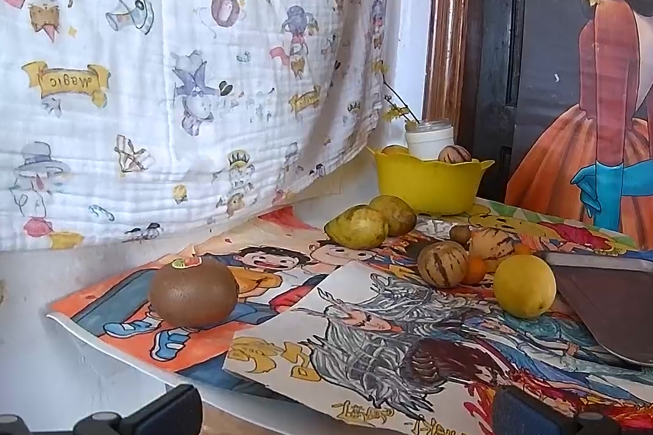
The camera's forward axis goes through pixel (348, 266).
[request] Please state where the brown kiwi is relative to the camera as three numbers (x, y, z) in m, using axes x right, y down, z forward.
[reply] -0.103, 0.010, 0.291
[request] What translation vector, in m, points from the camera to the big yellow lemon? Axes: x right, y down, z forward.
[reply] 0.151, 0.005, 0.365
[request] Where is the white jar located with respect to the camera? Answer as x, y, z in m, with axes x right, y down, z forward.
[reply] 0.134, -0.224, 0.695
